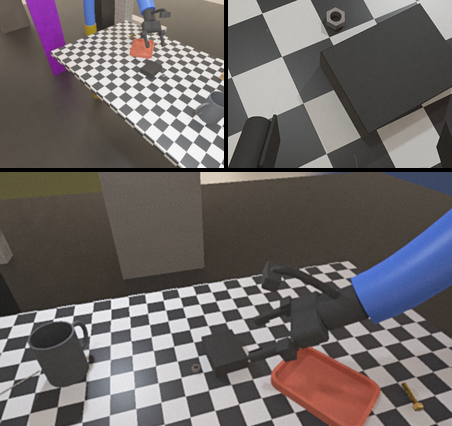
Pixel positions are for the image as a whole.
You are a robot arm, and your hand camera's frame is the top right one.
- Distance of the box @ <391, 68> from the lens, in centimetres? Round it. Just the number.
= 22
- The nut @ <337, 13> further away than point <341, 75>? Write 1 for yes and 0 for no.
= 1
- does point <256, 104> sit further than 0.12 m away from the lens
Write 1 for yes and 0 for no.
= 1
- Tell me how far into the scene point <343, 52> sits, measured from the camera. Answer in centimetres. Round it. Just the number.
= 22
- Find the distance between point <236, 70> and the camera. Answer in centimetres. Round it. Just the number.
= 24
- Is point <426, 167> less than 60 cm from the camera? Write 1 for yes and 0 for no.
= 1
